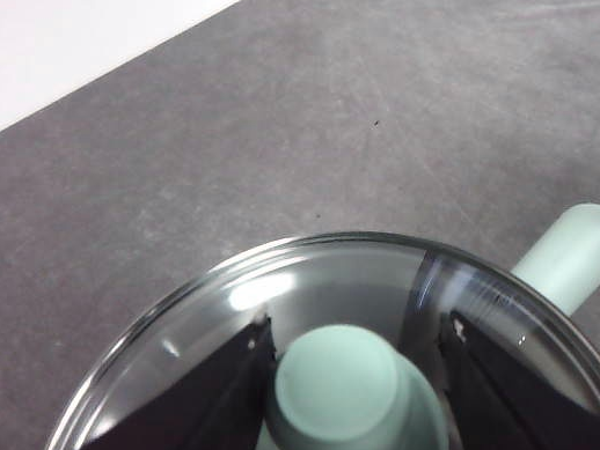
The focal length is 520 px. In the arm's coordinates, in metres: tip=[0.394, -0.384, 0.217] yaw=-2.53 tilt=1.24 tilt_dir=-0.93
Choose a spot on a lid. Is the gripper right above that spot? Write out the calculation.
Lid: at (389, 285)
Spot straight below the gripper: (362, 330)
Offset right in the picture ~ 0.006 m
Offset up in the picture ~ 0.049 m
Picture right, in the arm's axes = (cos(yaw), sin(yaw)) = (cos(-2.53), sin(-2.53)) = (-0.819, -0.574)
Picture up, in the arm's axes = (-sin(yaw), cos(yaw)) = (0.574, -0.819)
Move = offset right * picture right + offset up * picture up = 0.006 * (-0.819, -0.574) + 0.049 * (0.574, -0.819) = (0.023, -0.044) m
Goal = tip + move = (0.394, -0.384) + (0.023, -0.044) = (0.417, -0.428) m
Distance to move = sqrt(0.023**2 + (-0.044)**2) = 0.050 m
Lined up (within 0.02 m)? 0.050 >= 0.02, so no
